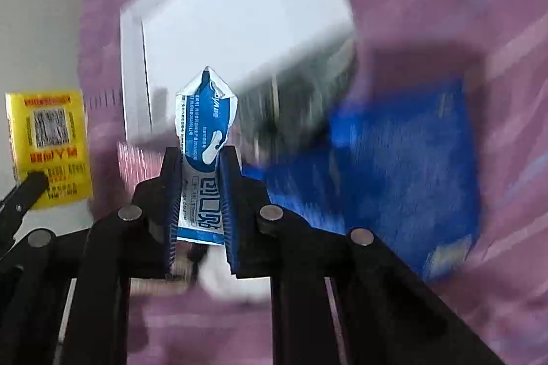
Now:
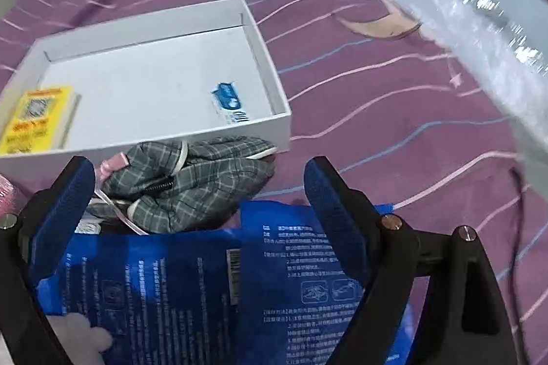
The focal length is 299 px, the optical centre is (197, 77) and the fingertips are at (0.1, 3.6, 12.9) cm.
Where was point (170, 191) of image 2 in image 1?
[278, 127]
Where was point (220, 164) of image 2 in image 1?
[307, 92]
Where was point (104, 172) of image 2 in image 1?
[230, 131]
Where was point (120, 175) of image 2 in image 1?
[243, 132]
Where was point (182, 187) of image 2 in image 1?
[285, 121]
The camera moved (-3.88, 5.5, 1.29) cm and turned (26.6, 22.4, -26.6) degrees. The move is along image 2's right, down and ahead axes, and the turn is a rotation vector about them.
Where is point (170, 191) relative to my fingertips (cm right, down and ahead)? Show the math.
Match in image 1: (278, 127)
Lens distortion: small
With the camera's turn undone = (278, 127) rotated by (-26.6, -22.4, 26.6) degrees = (90, 301)
Shift in y = 301 - 191 = 110 px
Pixels from centre = 301 - 77 = 224 px
Depth = (focal length · move down - pixels from centre · move ahead) / shift = (299 · 5.5 - 224 · 1.29) / 110 = (1644.5 - 288.96) / 110 = 1355.54 / 110 = 12.3 cm
Right of the camera ≈ -1.2 cm
Down from the camera ≈ 4.9 cm
From the fingertips = (right, down, depth) - fingertips = (-1.2, 4.9, 12.3) - (0.1, 3.6, 12.9) = (-1.3, 1.3, -0.6) cm
Is that point where the fingertips would close? maybe
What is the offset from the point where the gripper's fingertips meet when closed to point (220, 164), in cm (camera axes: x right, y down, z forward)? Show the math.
Match in image 1: (307, 92)
Lens distortion: small
With the camera's turn undone = (307, 92) rotated by (-26.6, -22.4, 26.6) degrees = (140, 265)
Shift in y = 265 - 164 = 101 px
Pixels from centre = 265 - 77 = 188 px
Depth = (focal length · move down - pixels from centre · move ahead) / shift = (299 · 5.5 - 188 · 1.29) / 101 = (1644.5 - 242.52) / 101 = 1401.98 / 101 = 13.9 cm
Right of the camera ≈ 1.1 cm
Down from the camera ≈ 4.2 cm
From the fingertips = (right, down, depth) - fingertips = (1.1, 4.2, 13.9) - (0.1, 3.6, 12.9) = (1.0, 0.6, 1.0) cm
Is that point where the fingertips would close? maybe
